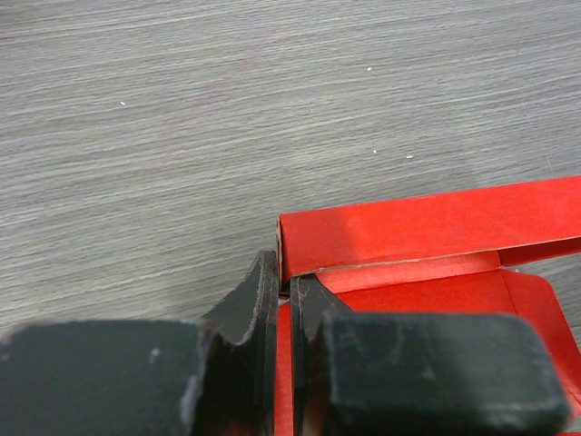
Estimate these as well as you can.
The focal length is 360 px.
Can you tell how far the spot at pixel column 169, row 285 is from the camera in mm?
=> About 187 mm.
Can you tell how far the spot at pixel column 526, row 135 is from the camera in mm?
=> About 225 mm.
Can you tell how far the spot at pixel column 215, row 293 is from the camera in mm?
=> About 188 mm.
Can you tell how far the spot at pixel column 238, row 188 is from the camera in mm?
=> About 202 mm.
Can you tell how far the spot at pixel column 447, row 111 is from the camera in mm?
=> About 225 mm.
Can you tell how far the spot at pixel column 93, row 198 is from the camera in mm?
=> About 195 mm.
